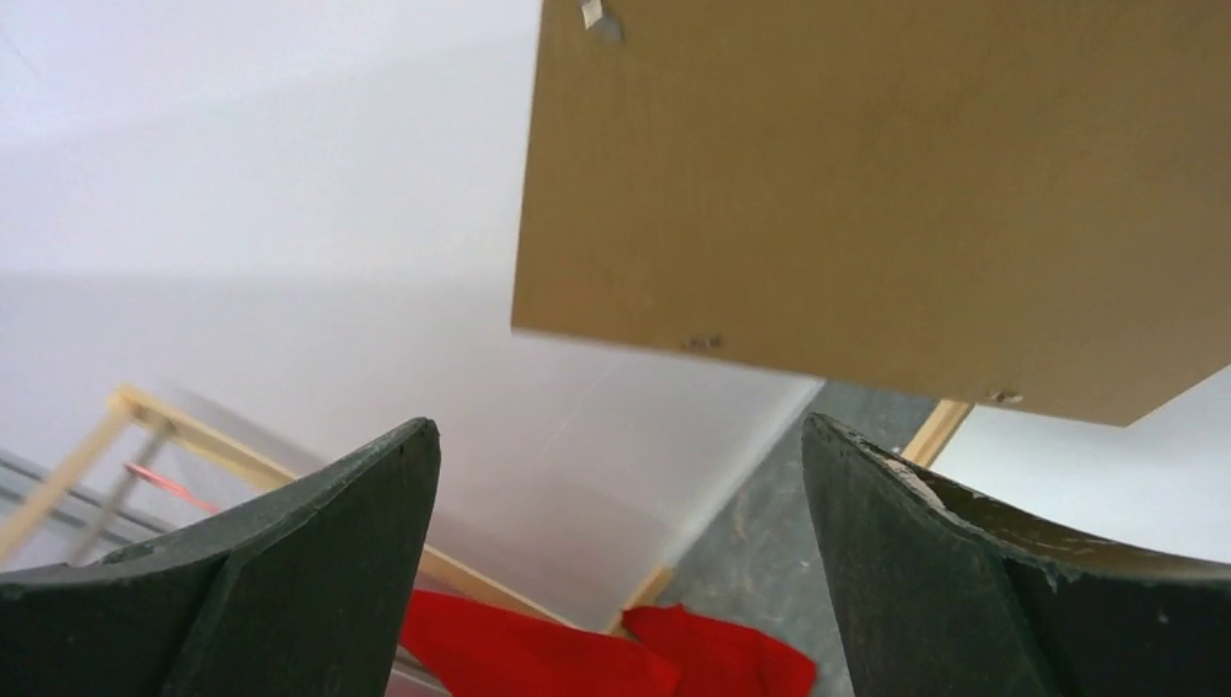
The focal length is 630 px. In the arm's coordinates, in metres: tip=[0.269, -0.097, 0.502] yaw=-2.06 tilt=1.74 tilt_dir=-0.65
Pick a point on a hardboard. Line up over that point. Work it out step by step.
Hardboard: pixel (1019, 209)
Where the gripper would land: below the image
Gap right in the image ~ 0.121 m
Gap up in the image ~ 0.151 m
Image right, in the arm's axes = (cos(yaw), sin(yaw)) = (cos(-2.06), sin(-2.06)) = (-0.470, -0.883)
Image up, in the arm's axes = (-sin(yaw), cos(yaw)) = (0.883, -0.470)
Move = gap right * image right + gap up * image up = 0.121 * (-0.470, -0.883) + 0.151 * (0.883, -0.470) = (0.076, -0.178) m
New position = tip + move = (0.269, -0.097) + (0.076, -0.178) = (0.345, -0.275) m
Distance to move = sqrt(0.076**2 + (-0.178)**2) = 0.194 m
Lined up before moving (within 0.02 m)? 0.194 >= 0.02, so no
